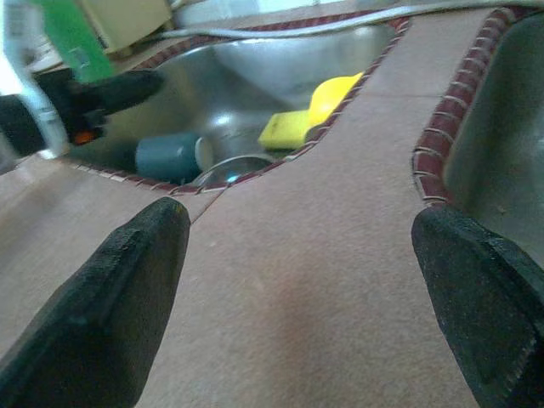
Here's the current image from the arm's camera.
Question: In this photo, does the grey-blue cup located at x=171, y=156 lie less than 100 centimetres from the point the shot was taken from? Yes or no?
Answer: Yes.

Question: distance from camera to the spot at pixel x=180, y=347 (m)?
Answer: Approximately 0.141 metres.

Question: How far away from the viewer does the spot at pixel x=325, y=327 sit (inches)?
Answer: Approximately 5.1 inches.

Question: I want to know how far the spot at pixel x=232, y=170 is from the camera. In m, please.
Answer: Approximately 0.500 metres.

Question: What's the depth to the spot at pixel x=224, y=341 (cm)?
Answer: Approximately 13.7 centimetres.

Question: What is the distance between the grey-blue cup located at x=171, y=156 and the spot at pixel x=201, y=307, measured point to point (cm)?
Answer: Approximately 34.5 centimetres.

